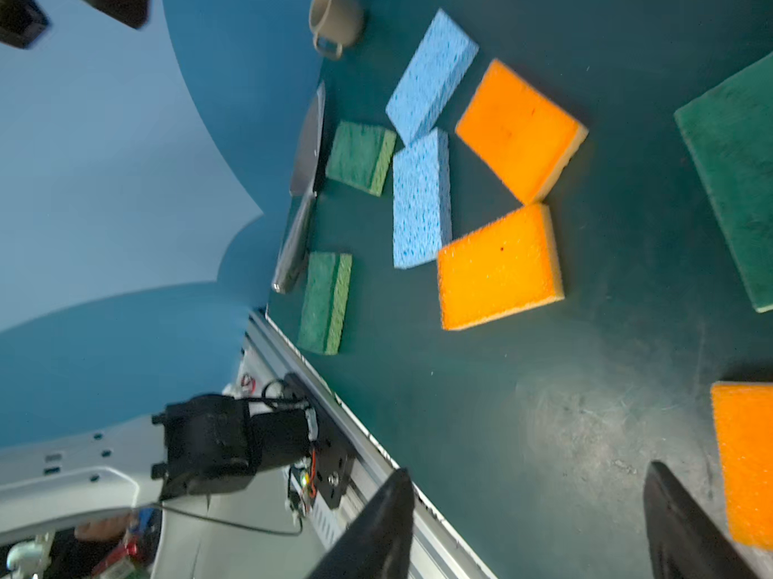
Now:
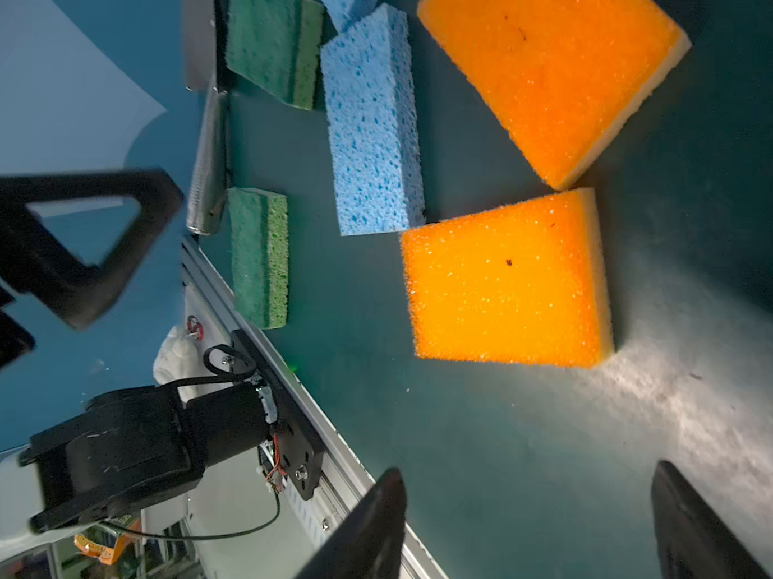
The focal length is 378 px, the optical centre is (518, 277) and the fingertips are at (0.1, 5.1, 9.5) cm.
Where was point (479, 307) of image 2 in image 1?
[484, 282]
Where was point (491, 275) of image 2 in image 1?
[491, 259]
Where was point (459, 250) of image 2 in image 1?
[472, 250]
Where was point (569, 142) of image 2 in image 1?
[533, 179]
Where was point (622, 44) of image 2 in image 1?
[555, 131]
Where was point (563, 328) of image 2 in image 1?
[534, 280]
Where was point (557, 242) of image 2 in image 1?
[528, 230]
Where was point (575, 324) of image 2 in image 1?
[540, 275]
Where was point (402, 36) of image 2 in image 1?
[444, 145]
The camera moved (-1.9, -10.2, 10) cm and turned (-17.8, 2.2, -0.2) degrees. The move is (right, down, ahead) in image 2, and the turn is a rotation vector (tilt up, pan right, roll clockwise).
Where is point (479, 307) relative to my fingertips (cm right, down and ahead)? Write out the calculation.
In image 1: (484, 282)
Lens distortion: small
Corrected for the turn = (484, 282) rotated by (17.8, -2.2, 0.2) degrees = (467, 161)
Shift in y = 161 - 307 = -146 px
Pixels from centre = 161 - 277 = -116 px
Depth = (focal length × move down - pixels from centre × move ahead) / shift = (378 × (-10.2) - (-116) × 10) / (-146) = (-3855.6 - (-1160)) / (-146) = -2695.6 / (-146) = 18.5 cm
Right of the camera = (x - centre x) × depth / focal length = (479 - 518) × 18.5 / 378 = -1.9 cm
Down from the camera = (y - centre y) × depth / focal length = (307 - 277) × 18.5 / 378 = 1.5 cm
Offset = (right, down, depth) - fingertips = (-1.9, 1.5, 18.5) - (0.1, 5.1, 9.5) = (-2.0, -3.6, 9.0) cm
Is that point where the fingertips would close? no
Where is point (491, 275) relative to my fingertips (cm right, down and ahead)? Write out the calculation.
In image 1: (491, 259)
Lens distortion: small
Corrected for the turn = (491, 259) rotated by (17.8, -2.2, 0.2) degrees = (474, 135)
Shift in y = 135 - 275 = -140 px
Pixels from centre = 135 - 277 = -142 px
Depth = (focal length × move down - pixels from centre × move ahead) / shift = (378 × (-10.2) - (-142) × 10) / (-140) = (-3855.6 - (-1420)) / (-140) = -2435.6 / (-140) = 17.4 cm
Right of the camera = (x - centre x) × depth / focal length = (491 - 518) × 17.4 / 378 = -1.2 cm
Down from the camera = (y - centre y) × depth / focal length = (275 - 277) × 17.4 / 378 = -0.1 cm
Offset = (right, down, depth) - fingertips = (-1.2, -0.1, 17.4) - (0.1, 5.1, 9.5) = (-1.3, -5.2, 7.9) cm
Is that point where the fingertips would close? no
